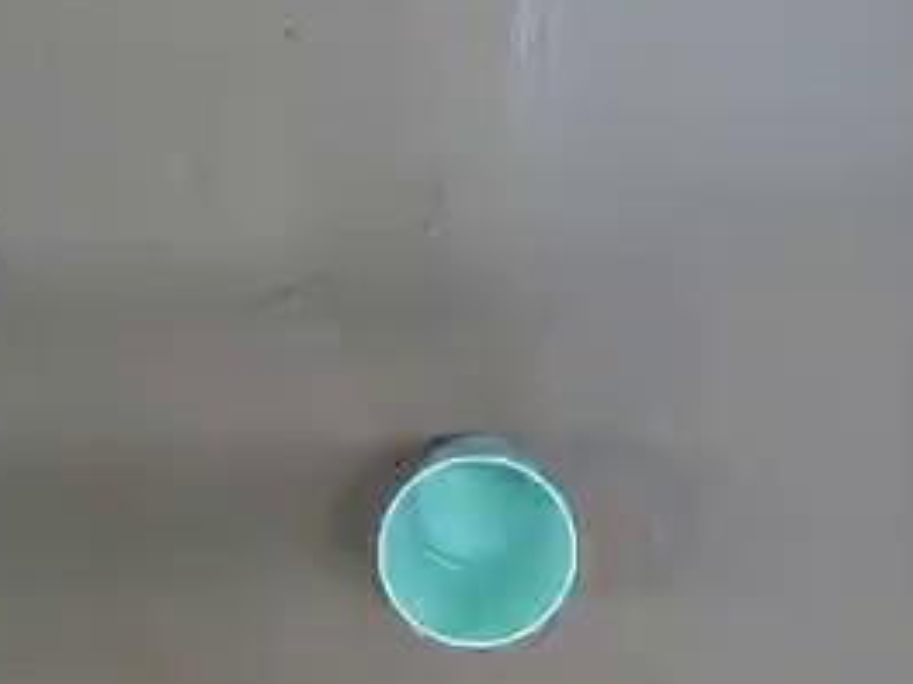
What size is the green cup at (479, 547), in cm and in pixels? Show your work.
Physical size ≈ 8.2 cm
Edges: (414, 628), (541, 472)
Size in the image = sqrt((541 - 414)^2 + (628 - 472)^2) = 201 px
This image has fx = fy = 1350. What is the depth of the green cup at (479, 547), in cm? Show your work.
Depth = focal length * physical size / size in the image = 1350 * 8.2 / 201 = 55.1 cm
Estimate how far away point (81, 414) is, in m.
0.593
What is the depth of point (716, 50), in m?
0.585
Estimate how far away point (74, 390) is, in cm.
59.2
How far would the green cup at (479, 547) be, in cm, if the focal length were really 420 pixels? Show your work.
Depth = focal length * physical size / size in the image = 420 * 8.2 / 201 = 17.1 cm
